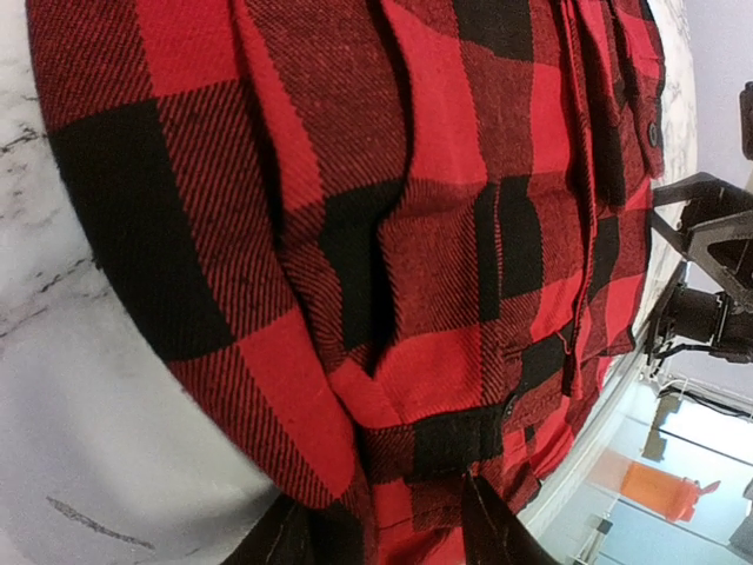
With focus locked on the flannel located at <365, 214>, does the button located at <652, 126> sit behind the focus or in front of the focus?
behind the focus
If the button located at <652, 126> were removed, would the number of items to the right of the gripper, from the camera's view, go down?
yes
If only the left half of the picture were kept, would the button located at <652, 126> be cropped out?
yes
Would an on-camera flash light the button located at <652, 126> less strongly than the flannel located at <365, 214>?
yes
